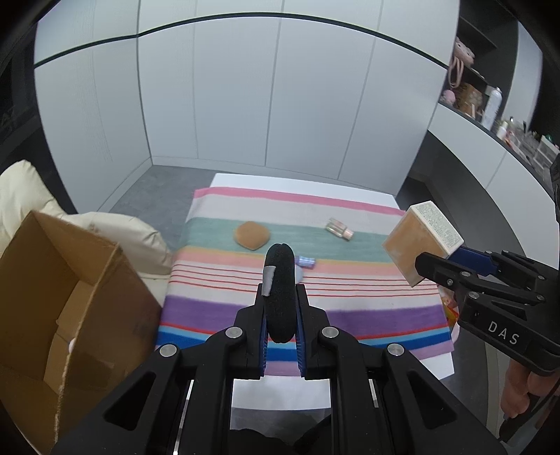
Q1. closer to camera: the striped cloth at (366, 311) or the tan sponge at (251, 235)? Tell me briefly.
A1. Looks like the striped cloth.

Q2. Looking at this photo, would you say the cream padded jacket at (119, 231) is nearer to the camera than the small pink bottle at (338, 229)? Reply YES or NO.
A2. YES.

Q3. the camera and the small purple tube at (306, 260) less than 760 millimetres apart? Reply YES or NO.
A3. YES.

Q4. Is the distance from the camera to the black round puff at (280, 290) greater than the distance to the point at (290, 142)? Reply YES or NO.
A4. NO.

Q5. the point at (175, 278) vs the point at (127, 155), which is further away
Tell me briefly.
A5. The point at (127, 155), I'd say.

